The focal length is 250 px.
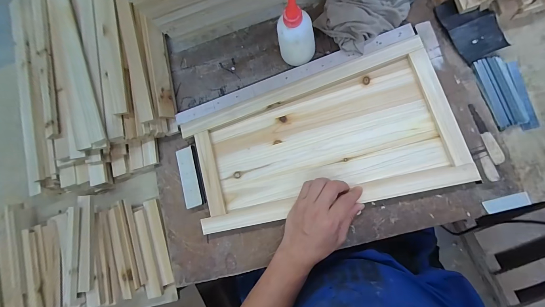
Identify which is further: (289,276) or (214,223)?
(214,223)

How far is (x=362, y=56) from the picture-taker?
17.54 inches

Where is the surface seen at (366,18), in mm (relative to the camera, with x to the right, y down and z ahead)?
(159, -228, 425)

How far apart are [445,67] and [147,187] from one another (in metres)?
0.582

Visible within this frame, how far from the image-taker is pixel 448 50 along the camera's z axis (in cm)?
43.7

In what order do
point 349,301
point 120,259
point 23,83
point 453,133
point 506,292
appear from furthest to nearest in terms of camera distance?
point 506,292
point 23,83
point 120,259
point 453,133
point 349,301

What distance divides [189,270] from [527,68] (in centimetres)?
68.0

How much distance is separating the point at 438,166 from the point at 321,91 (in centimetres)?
22.9

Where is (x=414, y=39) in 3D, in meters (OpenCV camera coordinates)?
(0.246, -0.197, 0.434)

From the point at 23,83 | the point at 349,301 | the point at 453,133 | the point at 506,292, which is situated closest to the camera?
the point at 349,301

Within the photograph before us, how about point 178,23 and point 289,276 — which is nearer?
point 289,276

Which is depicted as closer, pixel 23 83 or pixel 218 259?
pixel 218 259

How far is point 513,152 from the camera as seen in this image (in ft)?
1.329

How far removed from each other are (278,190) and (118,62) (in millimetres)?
404

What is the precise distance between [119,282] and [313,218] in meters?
0.357

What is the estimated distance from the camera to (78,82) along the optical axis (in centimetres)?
48.5

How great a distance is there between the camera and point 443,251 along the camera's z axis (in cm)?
102.0

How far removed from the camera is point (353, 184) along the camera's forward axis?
419 mm

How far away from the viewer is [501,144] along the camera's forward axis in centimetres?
40.2

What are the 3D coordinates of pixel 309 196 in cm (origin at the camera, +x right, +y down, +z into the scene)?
(5.6, 6.4, 37.9)

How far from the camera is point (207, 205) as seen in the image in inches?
17.75

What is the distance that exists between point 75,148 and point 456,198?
66.8 centimetres

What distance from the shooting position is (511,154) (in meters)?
0.406
